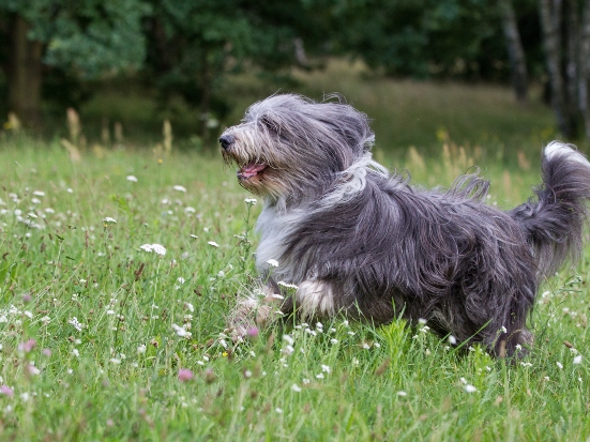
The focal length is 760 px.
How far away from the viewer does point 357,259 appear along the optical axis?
382 cm

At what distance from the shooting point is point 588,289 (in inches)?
209

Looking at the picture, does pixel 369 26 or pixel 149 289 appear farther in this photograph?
pixel 369 26

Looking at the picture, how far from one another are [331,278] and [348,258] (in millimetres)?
134

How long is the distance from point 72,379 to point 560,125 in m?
14.8

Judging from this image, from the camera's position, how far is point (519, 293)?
415 cm

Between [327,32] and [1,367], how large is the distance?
13293mm

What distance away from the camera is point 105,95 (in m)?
20.8

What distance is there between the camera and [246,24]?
13267 mm

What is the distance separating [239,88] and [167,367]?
19.1m

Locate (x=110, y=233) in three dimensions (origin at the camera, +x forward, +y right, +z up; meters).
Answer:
(5.36, -1.30, -0.09)

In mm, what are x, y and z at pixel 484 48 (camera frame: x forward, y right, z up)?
(27118, 6813, 6198)

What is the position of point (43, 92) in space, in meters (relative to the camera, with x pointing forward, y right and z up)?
(16.40, -5.41, 2.76)

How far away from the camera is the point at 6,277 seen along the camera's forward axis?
431 centimetres

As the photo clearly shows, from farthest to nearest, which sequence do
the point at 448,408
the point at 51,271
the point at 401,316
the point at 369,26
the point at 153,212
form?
the point at 369,26
the point at 153,212
the point at 51,271
the point at 401,316
the point at 448,408

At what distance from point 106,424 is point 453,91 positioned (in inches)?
928

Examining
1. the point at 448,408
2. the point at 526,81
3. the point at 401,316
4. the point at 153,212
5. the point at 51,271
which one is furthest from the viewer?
the point at 526,81

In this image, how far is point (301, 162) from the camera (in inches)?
156

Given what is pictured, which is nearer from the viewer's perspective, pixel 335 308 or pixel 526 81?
pixel 335 308

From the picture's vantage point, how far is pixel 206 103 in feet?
49.6

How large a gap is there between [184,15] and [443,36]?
31.1 ft

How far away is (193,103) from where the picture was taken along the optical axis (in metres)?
15.6

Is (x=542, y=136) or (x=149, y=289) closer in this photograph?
(x=149, y=289)
